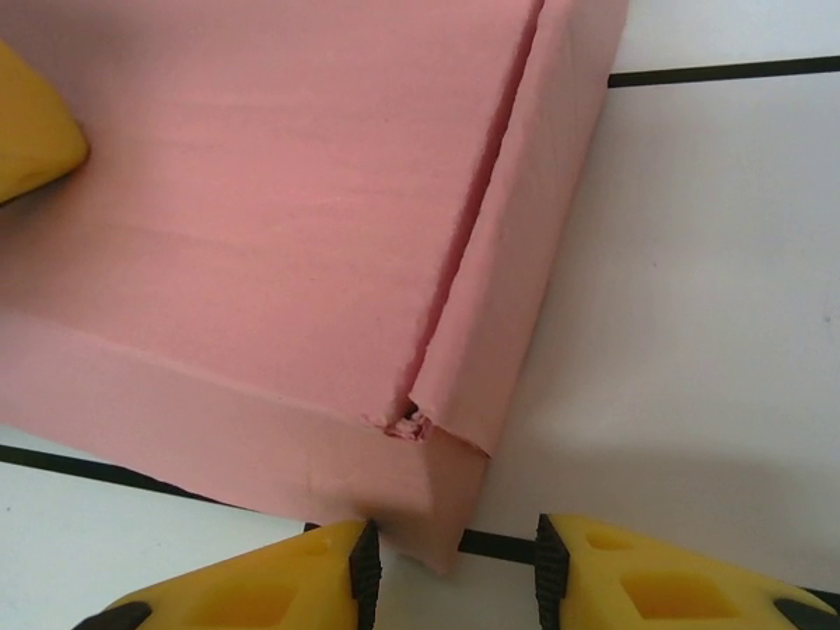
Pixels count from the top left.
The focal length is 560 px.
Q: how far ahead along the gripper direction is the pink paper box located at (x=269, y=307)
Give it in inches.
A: approx. 0.2 inches
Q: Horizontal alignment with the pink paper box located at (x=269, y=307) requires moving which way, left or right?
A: left
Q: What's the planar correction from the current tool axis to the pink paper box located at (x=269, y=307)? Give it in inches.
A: left: 1.1 inches; up: 1.6 inches
